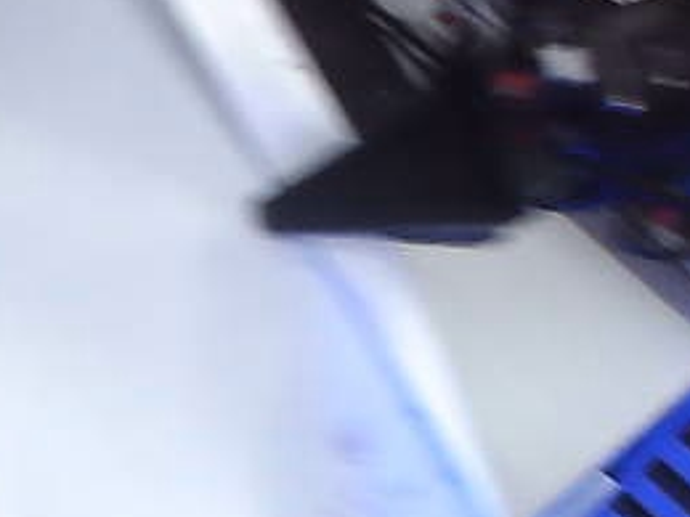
point 375,327 camera range - 0.383 meters
estimated depth of point 590,189 - 0.367 meters
the paper at 88,406 distance from lens - 0.370 meters
sensor-to-point 680,340 distance - 0.671 meters
